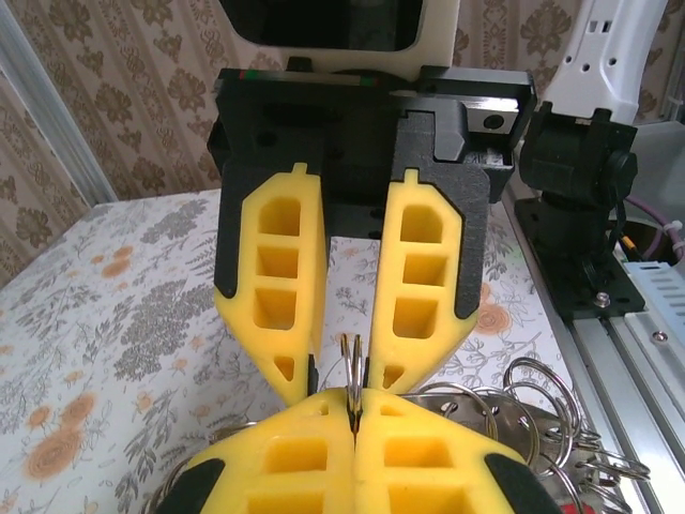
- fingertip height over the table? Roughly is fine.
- The drop is 22 centimetres.
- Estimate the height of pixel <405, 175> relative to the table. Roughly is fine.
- Its height is 25 centimetres.
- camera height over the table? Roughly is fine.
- It's 30 centimetres up.
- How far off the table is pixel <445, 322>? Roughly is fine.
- It's 22 centimetres up.
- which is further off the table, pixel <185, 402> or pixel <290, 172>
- Pixel <290, 172> is higher.
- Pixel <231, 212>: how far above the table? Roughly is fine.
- Its height is 25 centimetres.
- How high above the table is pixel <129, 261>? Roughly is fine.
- Its height is 0 centimetres.
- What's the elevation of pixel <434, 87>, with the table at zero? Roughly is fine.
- It's 26 centimetres up.
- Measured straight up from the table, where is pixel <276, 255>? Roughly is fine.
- It's 24 centimetres up.
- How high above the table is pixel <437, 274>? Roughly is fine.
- It's 22 centimetres up.
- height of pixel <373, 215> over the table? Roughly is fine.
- It's 22 centimetres up.
